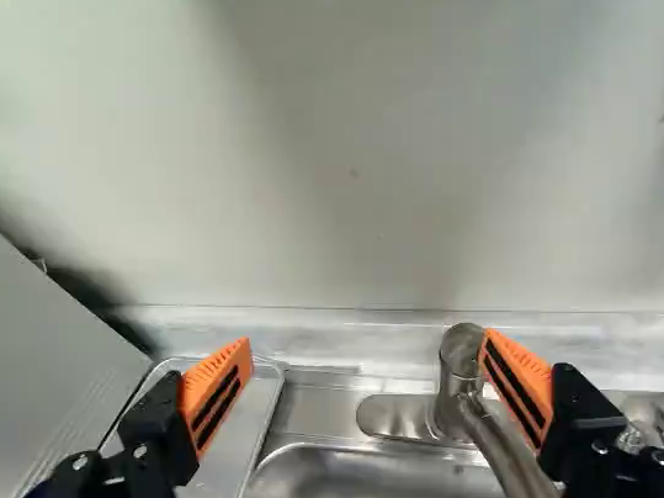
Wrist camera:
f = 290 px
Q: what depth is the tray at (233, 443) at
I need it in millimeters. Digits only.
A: 401
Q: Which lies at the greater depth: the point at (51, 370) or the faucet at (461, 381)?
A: point at (51, 370)
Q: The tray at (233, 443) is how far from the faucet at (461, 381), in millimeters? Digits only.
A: 330
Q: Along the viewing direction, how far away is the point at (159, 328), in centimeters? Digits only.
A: 50.9
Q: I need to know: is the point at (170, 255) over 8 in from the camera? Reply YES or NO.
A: YES
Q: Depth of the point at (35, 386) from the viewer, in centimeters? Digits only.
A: 35.9
